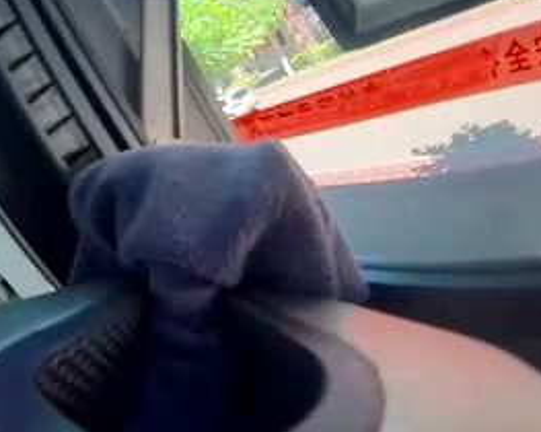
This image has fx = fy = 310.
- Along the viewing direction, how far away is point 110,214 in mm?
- about 94 mm
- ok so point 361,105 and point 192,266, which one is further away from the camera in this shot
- point 361,105
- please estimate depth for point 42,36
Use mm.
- about 81 mm
